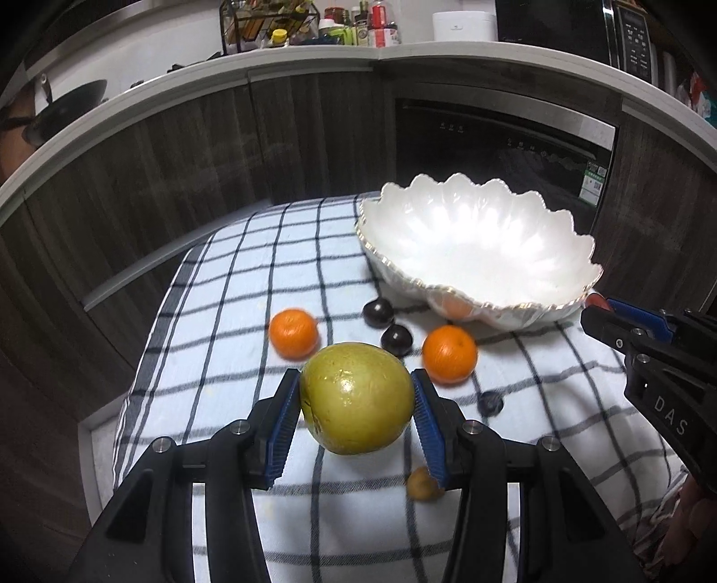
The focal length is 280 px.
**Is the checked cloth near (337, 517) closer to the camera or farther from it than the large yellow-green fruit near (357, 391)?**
Farther.

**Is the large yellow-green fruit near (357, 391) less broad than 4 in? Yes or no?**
Yes.

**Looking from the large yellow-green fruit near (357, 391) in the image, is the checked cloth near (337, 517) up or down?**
Down.

